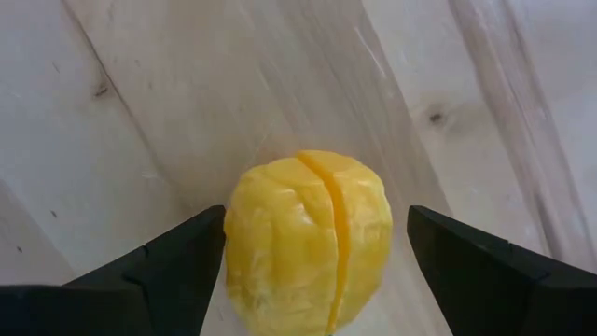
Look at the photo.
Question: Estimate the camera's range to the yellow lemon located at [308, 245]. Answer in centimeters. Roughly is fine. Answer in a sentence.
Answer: The estimated depth of the yellow lemon located at [308, 245] from the camera is 8 centimeters.

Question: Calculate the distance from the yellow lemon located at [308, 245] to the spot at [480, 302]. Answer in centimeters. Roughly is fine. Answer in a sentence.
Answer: The 3D distance between the yellow lemon located at [308, 245] and the spot at [480, 302] comes to 4 centimeters.

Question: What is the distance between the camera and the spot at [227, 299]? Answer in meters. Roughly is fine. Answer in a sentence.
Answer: The camera is separated from the spot at [227, 299] by 0.12 meters.

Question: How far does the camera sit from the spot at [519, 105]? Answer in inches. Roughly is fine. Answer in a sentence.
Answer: The camera is separated from the spot at [519, 105] by 5 inches.

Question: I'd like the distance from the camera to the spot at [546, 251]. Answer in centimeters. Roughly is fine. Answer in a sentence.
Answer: Looking through the camera, the spot at [546, 251] is about 14 centimeters away.

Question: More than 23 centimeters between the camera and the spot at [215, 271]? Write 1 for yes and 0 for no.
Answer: 0

